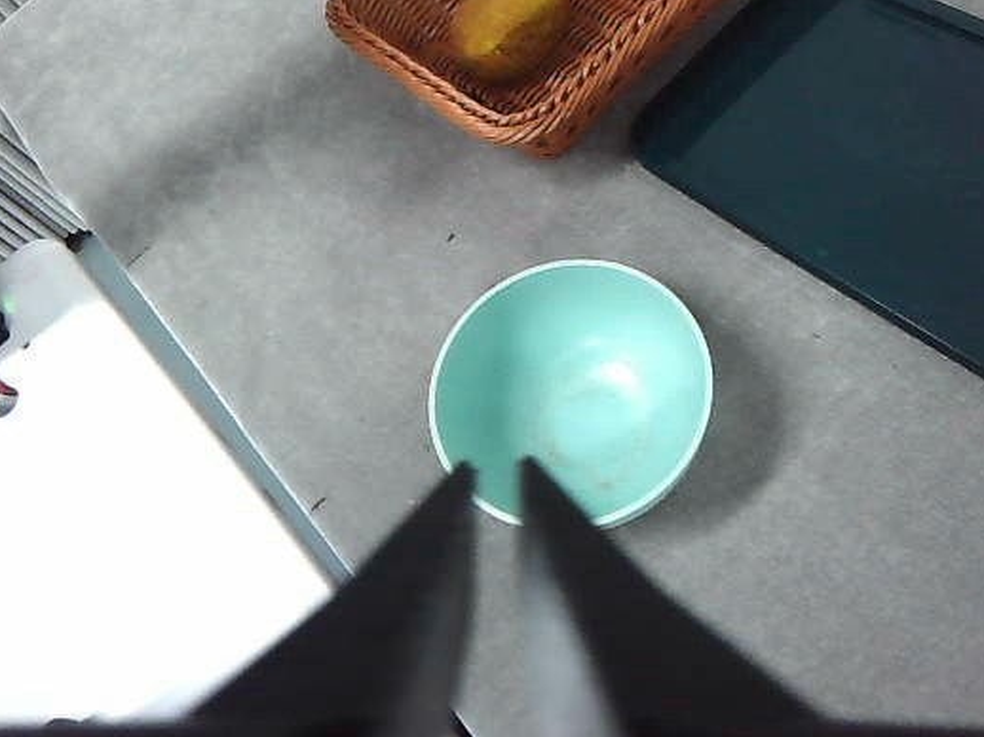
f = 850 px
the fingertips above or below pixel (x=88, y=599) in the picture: above
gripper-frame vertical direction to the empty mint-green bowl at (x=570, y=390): down
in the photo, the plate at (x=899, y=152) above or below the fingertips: above
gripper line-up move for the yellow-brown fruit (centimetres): right by 0.8; up by 3.6
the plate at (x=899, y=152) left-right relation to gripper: right
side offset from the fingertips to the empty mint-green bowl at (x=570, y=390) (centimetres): right by 3.7
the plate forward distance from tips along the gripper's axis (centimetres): 30.6
